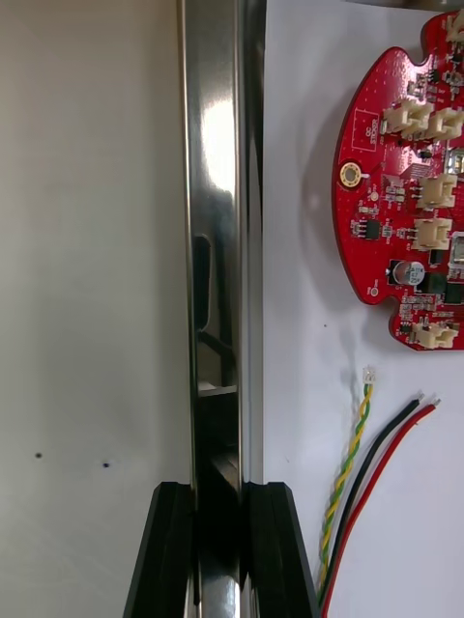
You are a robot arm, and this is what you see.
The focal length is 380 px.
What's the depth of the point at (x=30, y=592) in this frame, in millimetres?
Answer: 128 mm
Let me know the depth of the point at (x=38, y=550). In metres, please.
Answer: 0.127 m
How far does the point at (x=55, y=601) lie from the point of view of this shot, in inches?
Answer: 5.1 in
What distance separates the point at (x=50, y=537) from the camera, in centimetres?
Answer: 12.7 cm
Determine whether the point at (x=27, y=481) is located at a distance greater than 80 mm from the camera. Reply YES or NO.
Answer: YES
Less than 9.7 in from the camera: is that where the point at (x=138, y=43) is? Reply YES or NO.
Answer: YES
